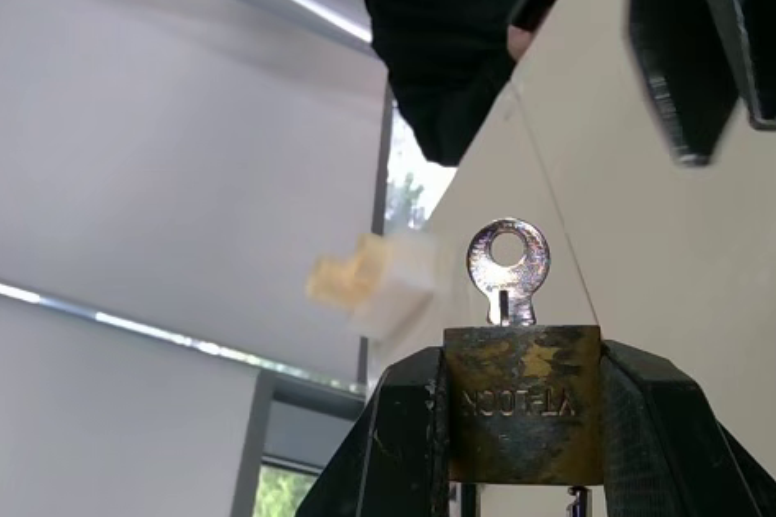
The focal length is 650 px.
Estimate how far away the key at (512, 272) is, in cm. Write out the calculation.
Actual size: about 1.3 cm
Edge pixels: (468, 272), (547, 272)
Size in pixels = 547 - 468 = 79 px
Depth = focal length * actual size / size in pixels = 650 * 1.3 / 79 = 10.7 cm
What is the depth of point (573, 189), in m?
0.49
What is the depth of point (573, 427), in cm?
9.3
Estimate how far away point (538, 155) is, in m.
0.57
